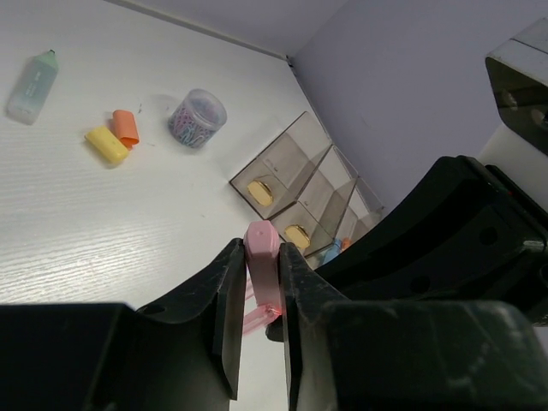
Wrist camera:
Between the spot at pixel (280,393) and the spot at pixel (145,121), the greater distance from the camera belongs to the spot at pixel (145,121).
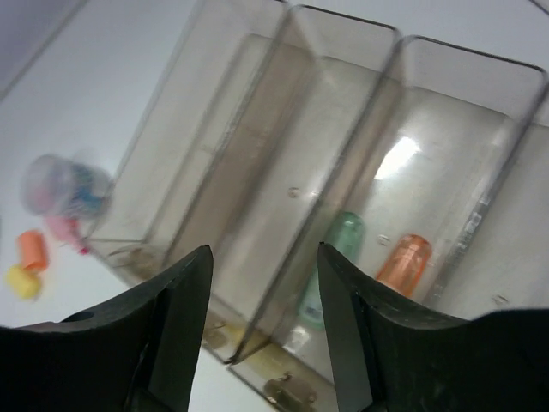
Between the spot at pixel (418,296) and the spot at pixel (158,16), the greater distance from the camera belongs to the spot at pixel (158,16).
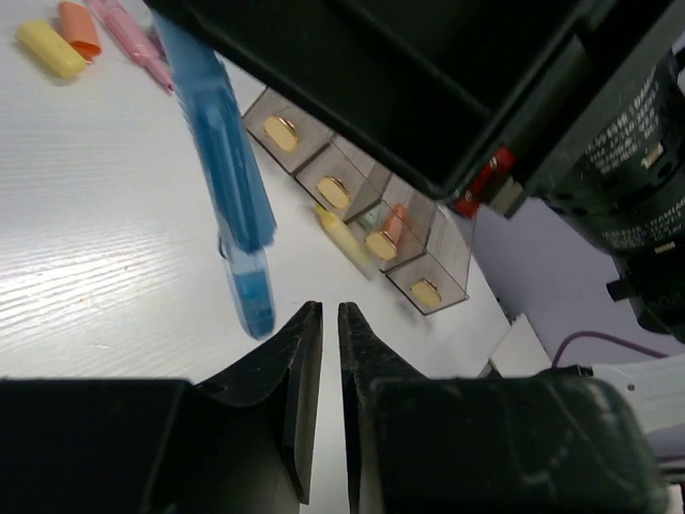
Between the spot at pixel (310,147) and the spot at pixel (340,123), the greater distance from the camera belongs to the spot at pixel (310,147).
